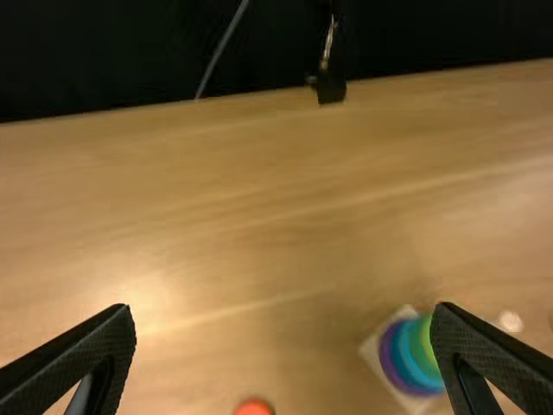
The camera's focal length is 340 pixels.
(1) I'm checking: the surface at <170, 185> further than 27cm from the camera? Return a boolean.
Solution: true
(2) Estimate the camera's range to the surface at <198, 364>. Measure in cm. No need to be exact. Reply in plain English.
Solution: Along the camera's viewing axis, the surface at <198, 364> is 36cm out.
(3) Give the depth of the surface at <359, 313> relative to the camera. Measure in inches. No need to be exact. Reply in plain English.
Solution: In this image, the depth of the surface at <359, 313> is roughly 16in.
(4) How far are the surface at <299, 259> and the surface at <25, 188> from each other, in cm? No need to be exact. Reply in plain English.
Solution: The Euclidean distance from the surface at <299, 259> to the surface at <25, 188> measures 38cm.
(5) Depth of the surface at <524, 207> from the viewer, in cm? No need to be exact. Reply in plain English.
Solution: The surface at <524, 207> lies at roughly 50cm from the camera.
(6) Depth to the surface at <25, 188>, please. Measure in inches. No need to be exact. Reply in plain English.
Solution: Along the camera's viewing axis, the surface at <25, 188> is 18in out.
